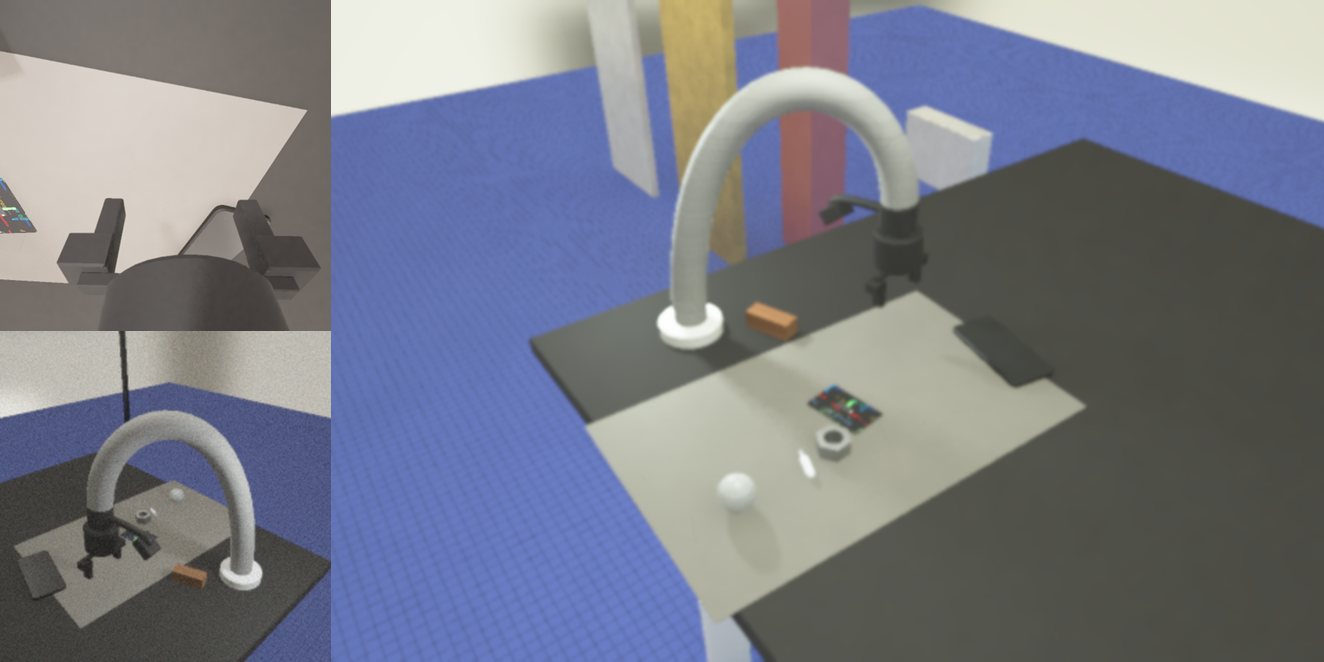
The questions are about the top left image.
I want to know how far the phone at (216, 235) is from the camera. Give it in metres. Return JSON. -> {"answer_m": 0.240}
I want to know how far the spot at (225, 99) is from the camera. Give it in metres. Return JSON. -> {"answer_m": 0.149}
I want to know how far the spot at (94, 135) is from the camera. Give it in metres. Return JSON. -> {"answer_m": 0.161}
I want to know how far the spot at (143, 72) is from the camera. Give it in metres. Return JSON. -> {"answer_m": 0.135}
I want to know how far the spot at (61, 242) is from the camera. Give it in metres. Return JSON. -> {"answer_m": 0.251}
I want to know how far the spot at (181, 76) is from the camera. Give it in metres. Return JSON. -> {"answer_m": 0.138}
